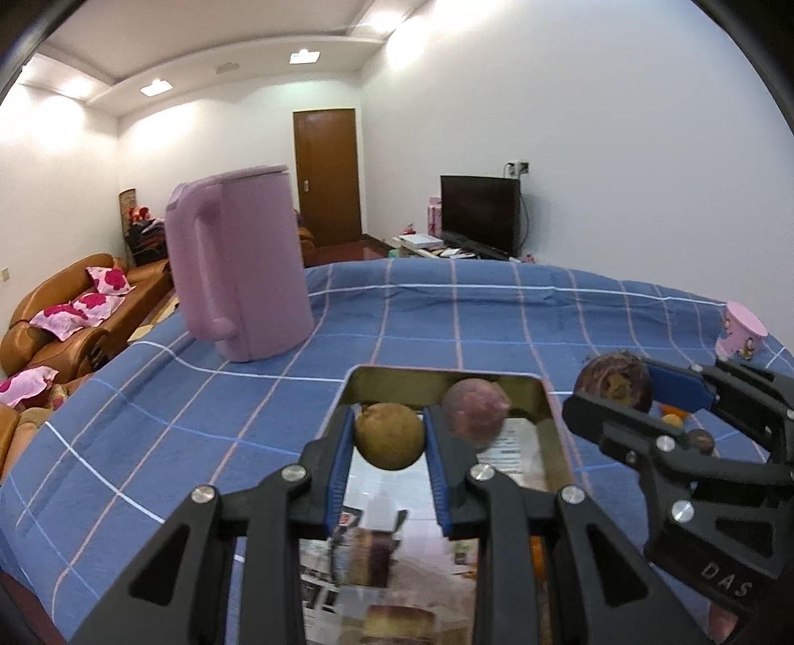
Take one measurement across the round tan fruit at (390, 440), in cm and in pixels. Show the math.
Real size ≈ 2.6 cm
Edge pixels: (390, 402), (390, 471)
Apparent size = 471 - 402 = 69 px
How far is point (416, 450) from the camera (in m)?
0.105
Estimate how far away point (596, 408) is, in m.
0.091
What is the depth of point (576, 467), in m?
0.181
